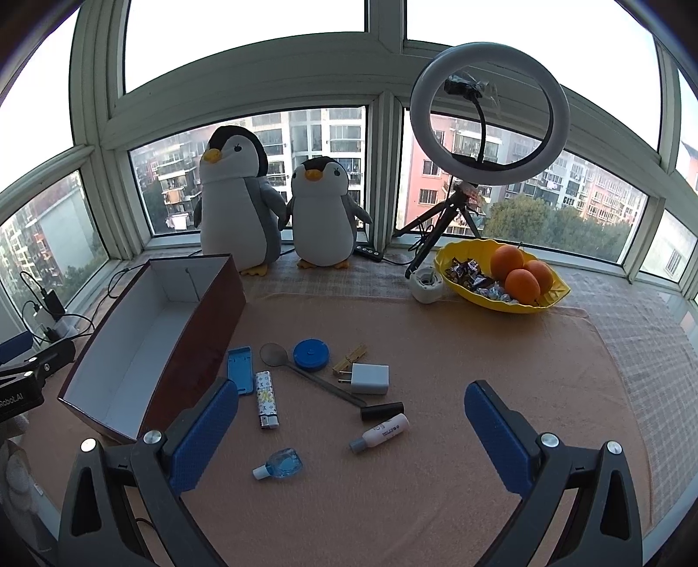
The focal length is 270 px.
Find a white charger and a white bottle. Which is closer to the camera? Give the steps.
White charger: pixel (369, 378), depth ≈ 32.4 cm
White bottle: pixel (398, 424), depth ≈ 28.2 cm
Compare the depths: 28.2 < 32.4
Closer: white bottle
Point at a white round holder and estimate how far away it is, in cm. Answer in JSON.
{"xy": [534, 166], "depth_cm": 33.1}
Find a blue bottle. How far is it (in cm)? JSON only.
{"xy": [284, 463], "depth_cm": 25.1}
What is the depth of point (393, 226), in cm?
57.6
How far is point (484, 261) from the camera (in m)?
0.54
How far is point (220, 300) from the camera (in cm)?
36.2
